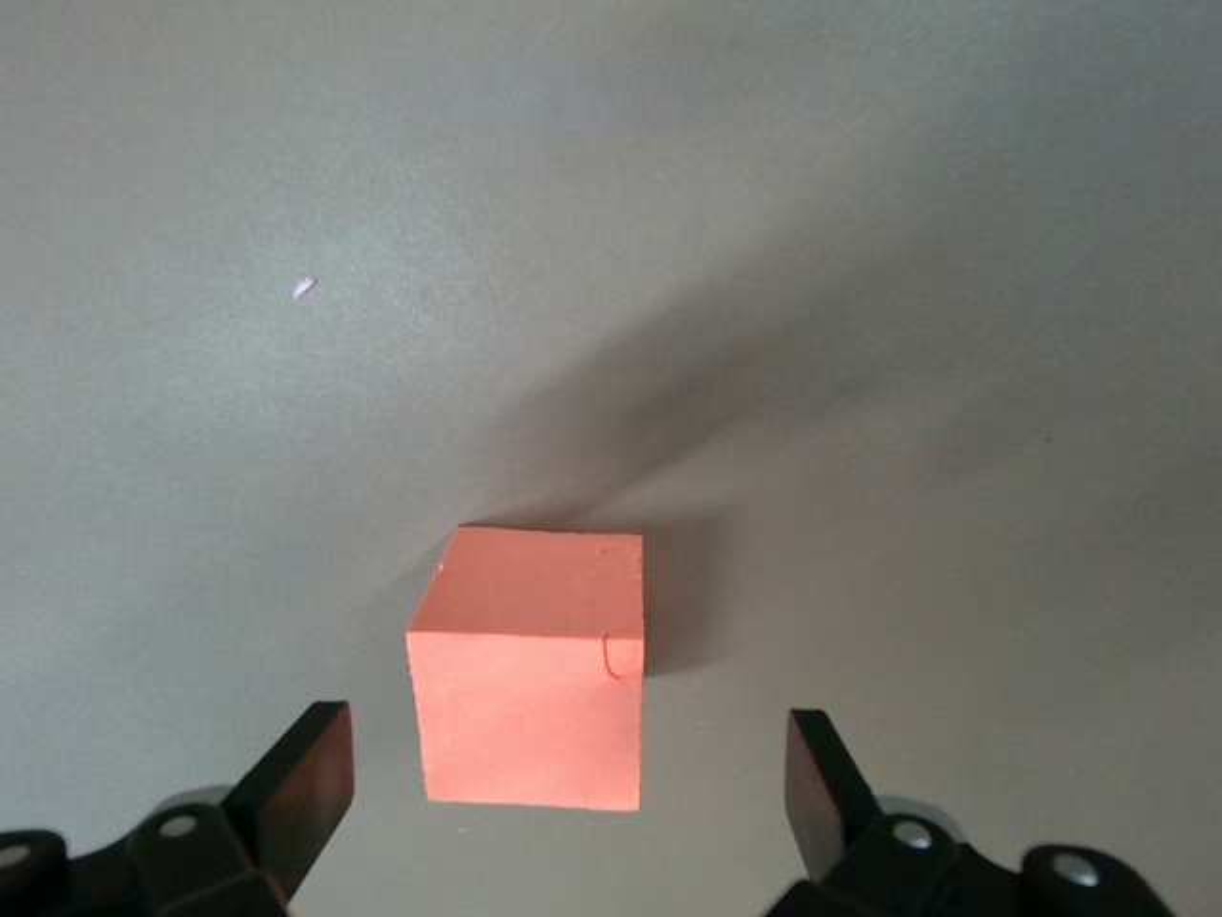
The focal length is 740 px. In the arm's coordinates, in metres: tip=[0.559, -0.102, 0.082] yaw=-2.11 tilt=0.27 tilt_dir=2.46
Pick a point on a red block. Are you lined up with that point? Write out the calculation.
Red block: at (527, 625)
Where the gripper would land: (581, 661)
Gap right in the image ≈ -0.015 m
Gap up in the image ≈ 0.007 m
Image right, in the arm's axes = (cos(yaw), sin(yaw)) = (cos(-2.11), sin(-2.11)) = (-0.513, -0.858)
Image up, in the arm's axes = (-sin(yaw), cos(yaw)) = (0.858, -0.513)
Move = gap right × image right + gap up × image up = -0.015 × (-0.513, -0.858) + 0.007 × (0.858, -0.513) = (0.014, 0.009) m
New position = tip + move = (0.559, -0.102) + (0.014, 0.009) = (0.573, -0.093) m
Length of the move = √(0.014² + 0.009²) = 0.017 m
Lined up (within 0.02 m)? 0.017 < 0.02, so yes
